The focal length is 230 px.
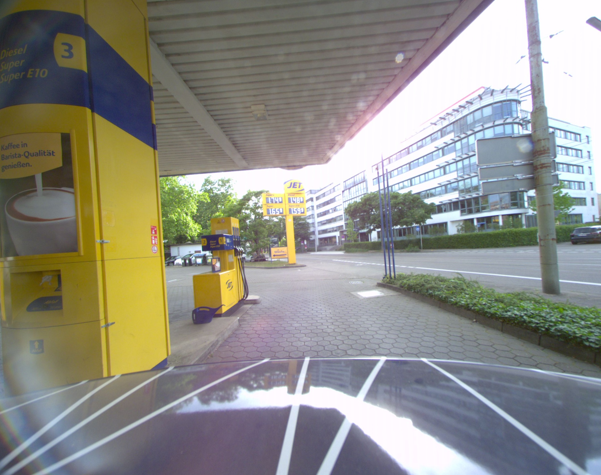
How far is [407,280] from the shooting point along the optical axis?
25.2ft

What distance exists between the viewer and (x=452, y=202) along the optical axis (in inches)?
1404

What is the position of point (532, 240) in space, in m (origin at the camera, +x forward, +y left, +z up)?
(22.68, -24.17, -0.29)

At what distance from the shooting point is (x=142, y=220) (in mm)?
2616

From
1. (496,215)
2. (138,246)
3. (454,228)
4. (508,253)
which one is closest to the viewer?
(138,246)

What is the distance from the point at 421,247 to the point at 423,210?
6018mm

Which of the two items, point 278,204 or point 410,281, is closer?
point 410,281

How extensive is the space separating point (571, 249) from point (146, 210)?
91.5 ft

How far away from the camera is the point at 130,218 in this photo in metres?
2.46

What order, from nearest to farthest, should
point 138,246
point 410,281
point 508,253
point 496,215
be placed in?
point 138,246 < point 410,281 < point 508,253 < point 496,215

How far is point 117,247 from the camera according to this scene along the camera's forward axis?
7.39ft

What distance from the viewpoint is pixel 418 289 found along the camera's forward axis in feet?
19.9

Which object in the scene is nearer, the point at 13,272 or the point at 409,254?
the point at 13,272

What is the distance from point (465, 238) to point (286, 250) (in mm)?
21265

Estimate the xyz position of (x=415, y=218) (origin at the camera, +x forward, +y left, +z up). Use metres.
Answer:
(28.62, -14.89, 2.41)

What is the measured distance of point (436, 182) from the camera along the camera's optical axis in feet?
126

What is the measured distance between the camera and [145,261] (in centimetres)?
258

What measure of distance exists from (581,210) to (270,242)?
195 feet

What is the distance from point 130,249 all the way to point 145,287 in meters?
0.45

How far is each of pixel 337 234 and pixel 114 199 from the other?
6967 cm

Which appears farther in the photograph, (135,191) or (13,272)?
(135,191)

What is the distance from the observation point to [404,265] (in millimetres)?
16000

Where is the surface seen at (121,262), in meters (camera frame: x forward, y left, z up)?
(2.28, 1.75, -0.25)
